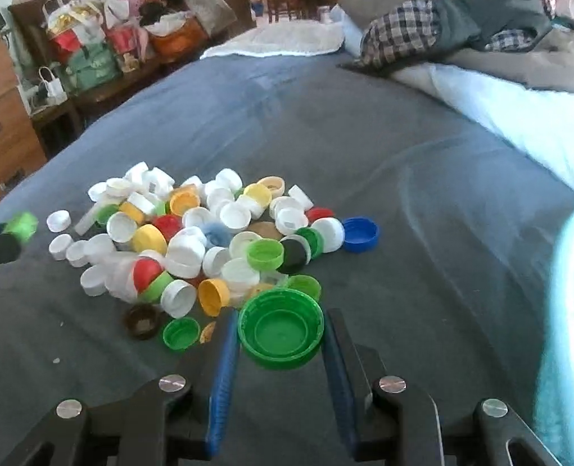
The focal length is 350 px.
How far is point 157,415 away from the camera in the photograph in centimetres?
6.4

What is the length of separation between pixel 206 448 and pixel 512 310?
0.28 m

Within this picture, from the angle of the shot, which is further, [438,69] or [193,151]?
[438,69]

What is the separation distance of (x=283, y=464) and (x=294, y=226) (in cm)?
20.9

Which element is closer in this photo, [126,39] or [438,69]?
[438,69]

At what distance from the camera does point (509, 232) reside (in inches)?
12.68

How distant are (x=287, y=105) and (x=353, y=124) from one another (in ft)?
0.44

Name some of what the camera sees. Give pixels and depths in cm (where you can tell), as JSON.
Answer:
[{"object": "teal basket", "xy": [564, 346]}, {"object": "larger green lid", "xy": [281, 335], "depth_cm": 11.7}, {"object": "bed", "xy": [423, 189], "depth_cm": 38.2}]

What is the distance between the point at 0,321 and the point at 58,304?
79mm

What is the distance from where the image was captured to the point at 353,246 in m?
0.31

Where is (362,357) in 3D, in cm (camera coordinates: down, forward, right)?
(3.4, 9.0, 2.1)

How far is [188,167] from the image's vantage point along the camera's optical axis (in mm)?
448

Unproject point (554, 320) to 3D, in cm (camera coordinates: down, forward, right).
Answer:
(4.5, 13.5, 13.8)

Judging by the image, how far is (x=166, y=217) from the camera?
12.43 inches

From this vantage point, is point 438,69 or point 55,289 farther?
point 438,69

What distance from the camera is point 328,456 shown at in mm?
179

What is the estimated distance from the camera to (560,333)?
12.7 cm

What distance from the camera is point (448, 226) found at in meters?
0.33
